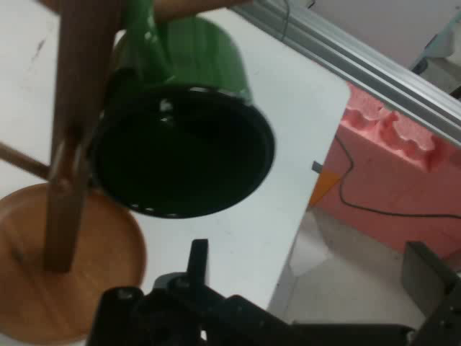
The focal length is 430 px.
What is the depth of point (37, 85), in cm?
49.2
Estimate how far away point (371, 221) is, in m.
1.327
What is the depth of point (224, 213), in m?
0.479
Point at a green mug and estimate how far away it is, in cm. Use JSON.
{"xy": [183, 147], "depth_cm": 27.5}
